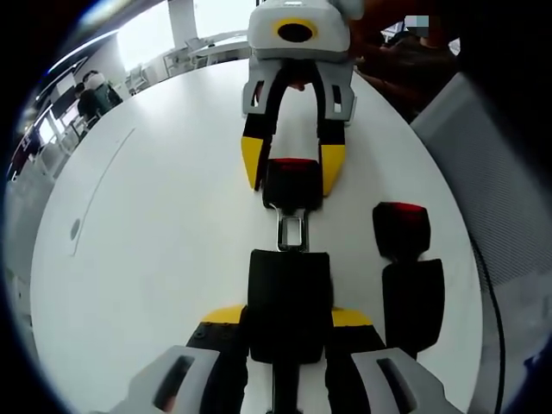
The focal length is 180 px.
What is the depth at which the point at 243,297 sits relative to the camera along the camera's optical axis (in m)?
0.129

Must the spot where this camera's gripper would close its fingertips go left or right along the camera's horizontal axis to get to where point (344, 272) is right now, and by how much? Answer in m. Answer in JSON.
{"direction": "right", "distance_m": 0.046}

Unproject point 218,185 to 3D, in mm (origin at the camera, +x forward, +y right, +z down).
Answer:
(177, -67, -34)

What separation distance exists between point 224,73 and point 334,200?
0.485 meters

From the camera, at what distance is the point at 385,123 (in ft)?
0.803

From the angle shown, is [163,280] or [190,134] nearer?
[163,280]

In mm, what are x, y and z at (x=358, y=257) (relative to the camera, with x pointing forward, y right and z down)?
(145, 64, 33)

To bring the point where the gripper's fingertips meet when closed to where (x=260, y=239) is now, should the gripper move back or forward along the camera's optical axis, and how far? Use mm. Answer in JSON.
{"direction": "forward", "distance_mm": 36}

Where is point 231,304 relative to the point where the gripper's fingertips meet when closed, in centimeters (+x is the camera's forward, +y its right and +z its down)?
(1.1, -4.4, 0.8)

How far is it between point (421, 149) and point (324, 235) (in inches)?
9.38

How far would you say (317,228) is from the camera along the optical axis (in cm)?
15.7

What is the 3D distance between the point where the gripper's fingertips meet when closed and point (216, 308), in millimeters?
59

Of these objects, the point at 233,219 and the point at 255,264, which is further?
the point at 233,219

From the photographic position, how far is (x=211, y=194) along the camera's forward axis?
6.78 inches

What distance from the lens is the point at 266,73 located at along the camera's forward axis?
124mm

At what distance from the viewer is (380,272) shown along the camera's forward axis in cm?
13.9

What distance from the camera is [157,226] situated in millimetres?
155

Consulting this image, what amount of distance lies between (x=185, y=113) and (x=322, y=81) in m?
0.261

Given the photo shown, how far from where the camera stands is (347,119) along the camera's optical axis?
13.3 centimetres

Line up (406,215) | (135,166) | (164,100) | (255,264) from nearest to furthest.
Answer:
(255,264), (406,215), (135,166), (164,100)

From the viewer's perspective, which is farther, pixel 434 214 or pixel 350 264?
pixel 434 214

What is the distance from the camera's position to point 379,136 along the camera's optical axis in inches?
8.81

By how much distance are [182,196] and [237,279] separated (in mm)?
107

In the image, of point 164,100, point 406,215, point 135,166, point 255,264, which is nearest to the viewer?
point 255,264

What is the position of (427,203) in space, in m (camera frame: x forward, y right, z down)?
(0.173, 0.175, -0.020)

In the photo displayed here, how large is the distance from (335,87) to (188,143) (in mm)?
197

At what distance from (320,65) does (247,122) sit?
3.37 inches
